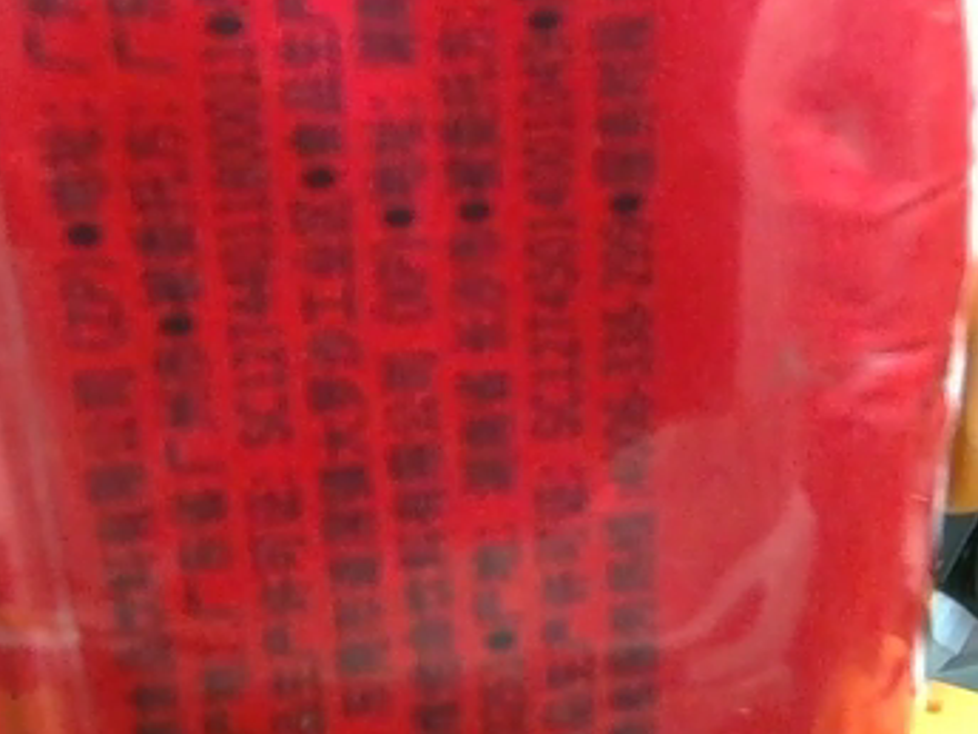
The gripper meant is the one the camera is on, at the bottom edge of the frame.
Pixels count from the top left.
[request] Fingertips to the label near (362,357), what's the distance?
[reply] Around 5.2 cm to the label near (362,357).
